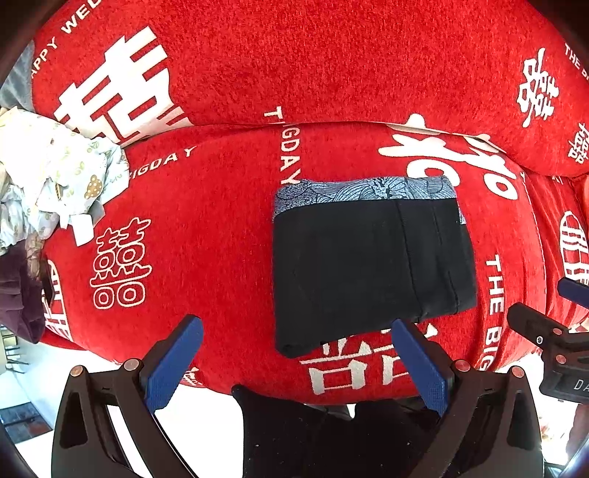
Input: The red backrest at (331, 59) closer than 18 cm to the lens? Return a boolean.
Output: False
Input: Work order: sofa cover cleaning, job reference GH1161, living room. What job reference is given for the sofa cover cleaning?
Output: Job reference GH1161
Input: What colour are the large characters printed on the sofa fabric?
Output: White
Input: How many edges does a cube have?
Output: A cube has twelve edges.
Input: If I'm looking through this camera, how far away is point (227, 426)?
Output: About 72.6 cm
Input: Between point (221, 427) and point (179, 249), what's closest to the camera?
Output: Point (179, 249)
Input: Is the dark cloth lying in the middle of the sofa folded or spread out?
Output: It is folded into a neat, roughly square shape.
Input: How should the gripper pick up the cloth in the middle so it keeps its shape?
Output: Pinch all layers together and lift gently.
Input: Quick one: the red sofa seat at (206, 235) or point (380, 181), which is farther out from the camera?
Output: The red sofa seat at (206, 235)
